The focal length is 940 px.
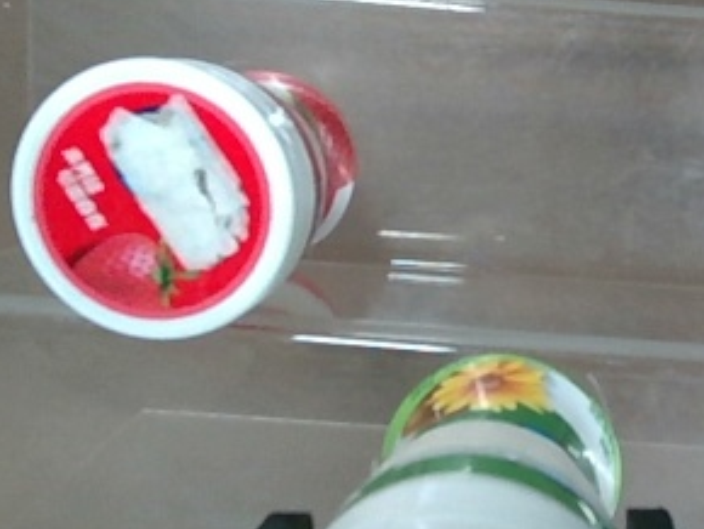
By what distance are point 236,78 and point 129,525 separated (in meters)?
0.107

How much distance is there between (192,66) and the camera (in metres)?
0.184

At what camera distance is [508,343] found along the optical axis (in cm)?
21.7

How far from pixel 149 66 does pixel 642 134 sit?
0.663ft

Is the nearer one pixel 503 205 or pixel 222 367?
pixel 222 367

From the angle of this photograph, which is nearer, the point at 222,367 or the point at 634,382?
the point at 634,382

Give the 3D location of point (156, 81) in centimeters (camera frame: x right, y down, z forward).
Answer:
(-3.6, -3.4, 18.3)

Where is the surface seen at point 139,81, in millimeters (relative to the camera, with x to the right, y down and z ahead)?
(-39, -34, 183)

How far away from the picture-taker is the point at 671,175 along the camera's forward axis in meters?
0.327

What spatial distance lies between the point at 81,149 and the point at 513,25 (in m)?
0.190

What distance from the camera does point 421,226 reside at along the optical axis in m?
0.348

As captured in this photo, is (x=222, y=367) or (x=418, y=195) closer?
(x=222, y=367)

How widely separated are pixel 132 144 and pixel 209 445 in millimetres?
77

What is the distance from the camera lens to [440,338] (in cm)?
21.8

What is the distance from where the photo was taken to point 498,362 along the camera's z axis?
19.7cm

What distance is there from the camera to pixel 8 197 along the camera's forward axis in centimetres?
37.5

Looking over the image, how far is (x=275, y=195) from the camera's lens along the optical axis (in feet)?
0.599

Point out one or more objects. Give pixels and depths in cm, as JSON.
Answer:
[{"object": "red gum", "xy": [178, 192], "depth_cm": 18.6}]
